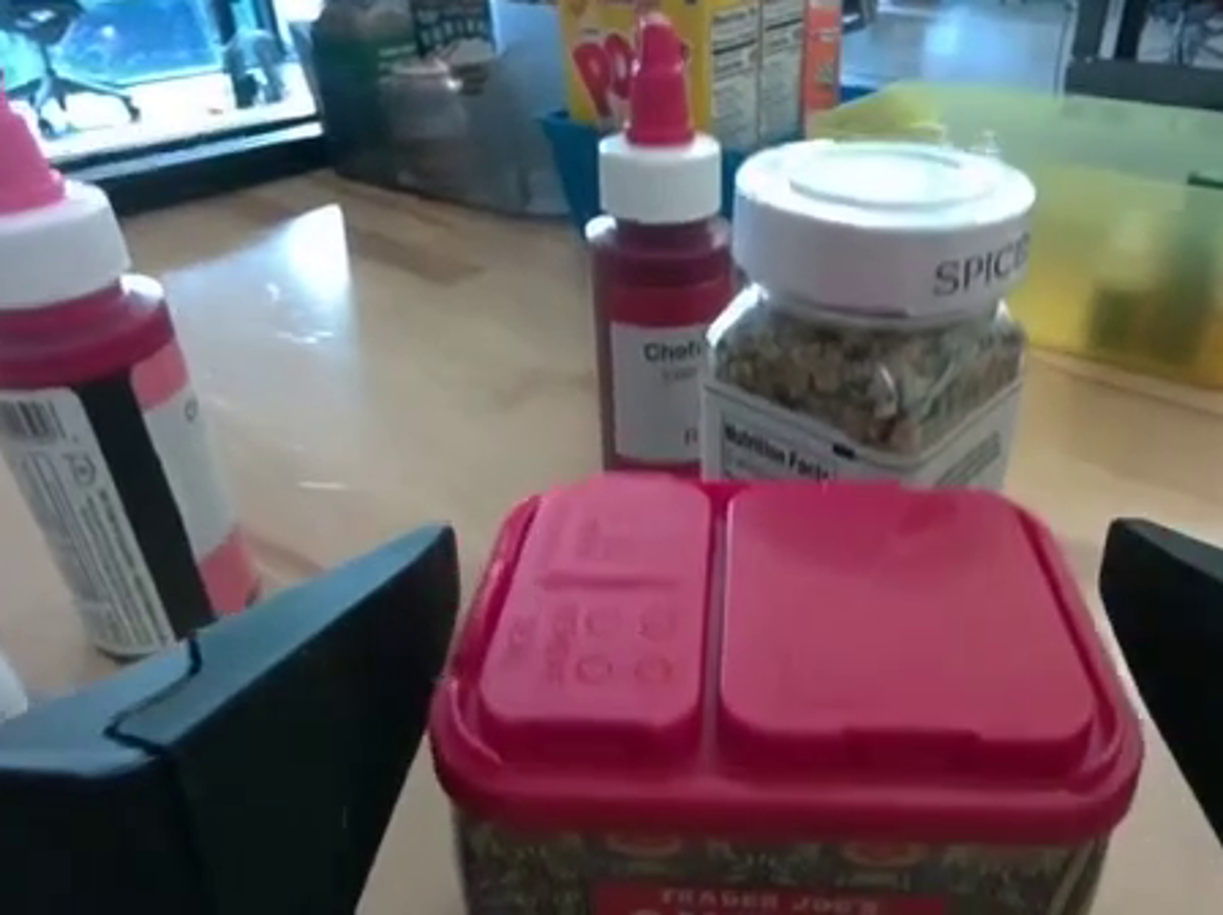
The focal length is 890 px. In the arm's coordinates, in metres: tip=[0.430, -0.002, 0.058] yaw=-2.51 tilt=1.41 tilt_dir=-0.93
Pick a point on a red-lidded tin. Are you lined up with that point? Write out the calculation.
Red-lidded tin: pixel (785, 684)
Spot straight below the gripper: (805, 576)
Error right in the picture: about -0.004 m
Error up in the picture: about -0.026 m
Picture right, in the arm's axes = (cos(yaw), sin(yaw)) = (cos(-2.51), sin(-2.51)) = (-0.807, -0.590)
Picture up, in the arm's axes = (-sin(yaw), cos(yaw)) = (0.590, -0.807)
Move = error right * picture right + error up * picture up = -0.004 * (-0.807, -0.590) + (-0.026) * (0.590, -0.807) = (-0.012, 0.023) m
Target = tip + move = (0.430, -0.002) + (-0.012, 0.023) = (0.418, 0.021) m
Length of the move = sqrt((-0.012)^2 + 0.023^2) = 0.026 m
Lined up (within 0.02 m)? 0.026 >= 0.02, so no
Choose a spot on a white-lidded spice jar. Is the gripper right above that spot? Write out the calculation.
White-lidded spice jar: pixel (867, 303)
Spot straight below the gripper: (805, 576)
Error right in the picture: about 0.010 m
Error up in the picture: about 0.027 m
Picture right, in the arm's axes = (cos(yaw), sin(yaw)) = (cos(-2.51), sin(-2.51)) = (-0.807, -0.590)
Picture up, in the arm's axes = (-sin(yaw), cos(yaw)) = (0.590, -0.807)
Move = error right * picture right + error up * picture up = 0.010 * (-0.807, -0.590) + 0.027 * (0.590, -0.807) = (0.008, -0.028) m
Target = tip + move = (0.430, -0.002) + (0.008, -0.028) = (0.438, -0.030) m
Length of the move = sqrt(0.008^2 + (-0.028)^2) = 0.029 m
Lined up (within 0.02 m)? 0.029 >= 0.02, so no
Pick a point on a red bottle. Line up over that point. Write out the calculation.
Red bottle: pixel (657, 273)
Spot straight below the gripper: (805, 576)
Error right in the picture: about -0.025 m
Error up in the picture: about 0.108 m
Picture right, in the arm's axes = (cos(yaw), sin(yaw)) = (cos(-2.51), sin(-2.51)) = (-0.807, -0.590)
Picture up, in the arm's axes = (-sin(yaw), cos(yaw)) = (0.590, -0.807)
Move = error right * picture right + error up * picture up = -0.025 * (-0.807, -0.590) + 0.108 * (0.590, -0.807) = (0.084, -0.072) m
Target = tip + move = (0.430, -0.002) + (0.084, -0.072) = (0.514, -0.074) m
Length of the move = sqrt(0.084^2 + (-0.072)^2) = 0.111 m
Already lined up (within 0.02 m)? 0.111 >= 0.02, so no
